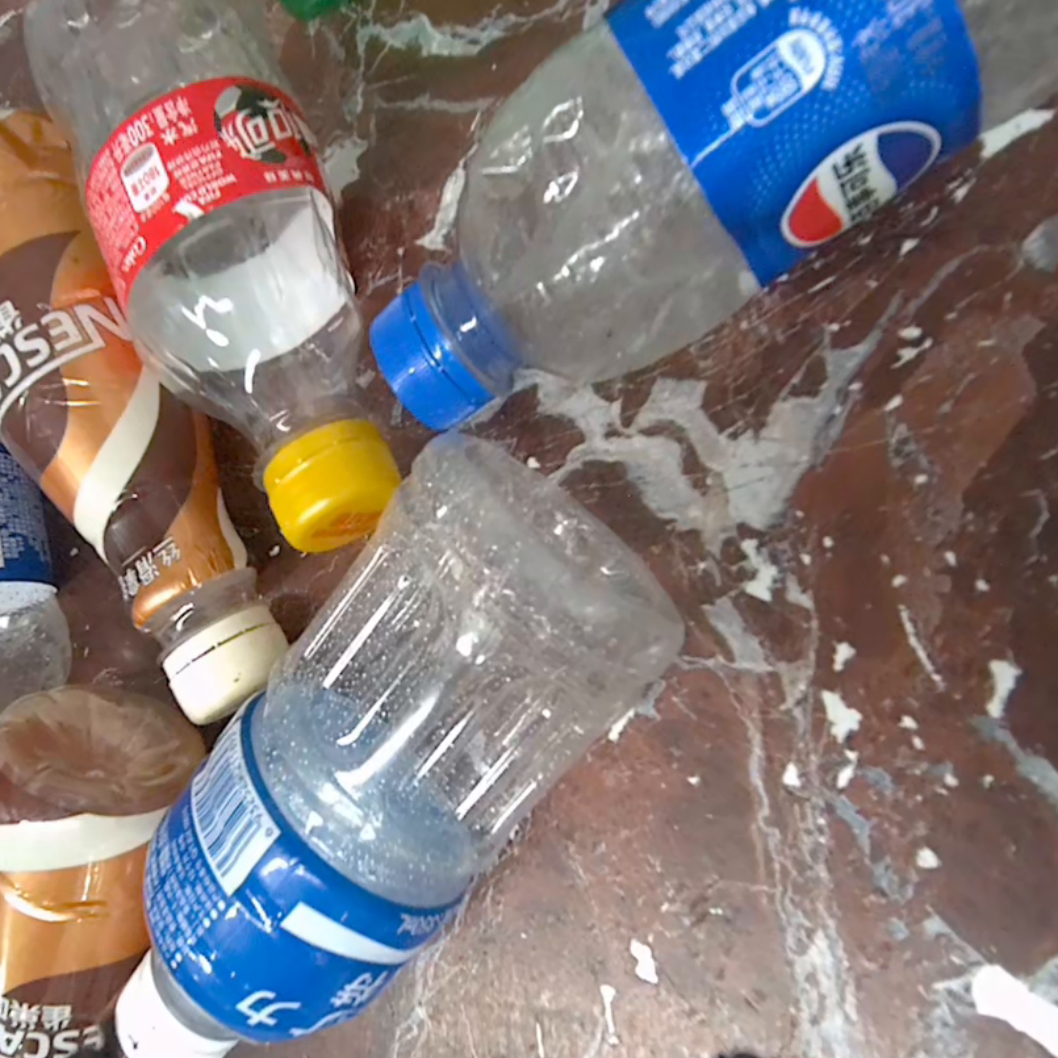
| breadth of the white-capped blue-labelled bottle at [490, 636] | 0.056m |
